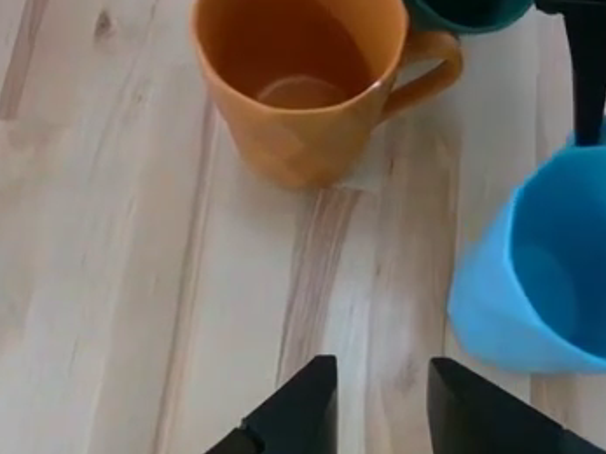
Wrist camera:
Input: Do I correct left or right to get aligned with the orange mug at <306, 41>?
Output: Horizontally, the orange mug at <306, 41> is offset from the gripper to the left.
Input: Tell me the sideways distance I'd have to cover to line up with the green cup at <474, 4>. Measure in millimetres.
Output: With respect to the gripper tips, the lateral displacement of the green cup at <474, 4> is 50 mm to the right.
Input: Is the light blue mug at <591, 282> found on the right side of the jaws from the camera's view?
Output: yes
